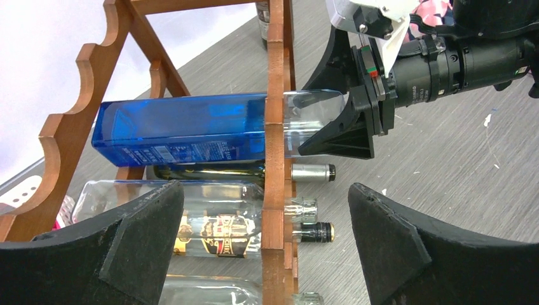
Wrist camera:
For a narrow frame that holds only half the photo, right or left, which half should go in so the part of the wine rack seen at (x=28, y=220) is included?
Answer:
left
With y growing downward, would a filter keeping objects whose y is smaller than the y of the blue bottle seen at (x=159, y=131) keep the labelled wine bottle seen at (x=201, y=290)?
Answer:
no
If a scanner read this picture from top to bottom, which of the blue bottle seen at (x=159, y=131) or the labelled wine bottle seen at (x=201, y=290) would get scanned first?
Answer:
the blue bottle
